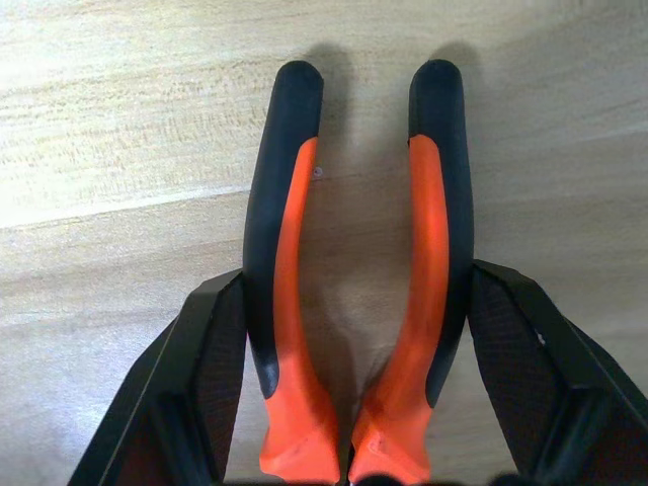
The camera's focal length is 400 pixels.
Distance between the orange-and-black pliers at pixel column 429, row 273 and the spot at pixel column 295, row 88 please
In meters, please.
Roughly 0.05m.
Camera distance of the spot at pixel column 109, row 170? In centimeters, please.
Roughly 11cm.
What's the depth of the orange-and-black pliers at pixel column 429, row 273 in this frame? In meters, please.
Roughly 0.09m.
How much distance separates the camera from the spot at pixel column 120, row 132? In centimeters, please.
Roughly 11cm.
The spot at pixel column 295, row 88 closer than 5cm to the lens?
No.
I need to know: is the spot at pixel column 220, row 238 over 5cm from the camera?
Yes.
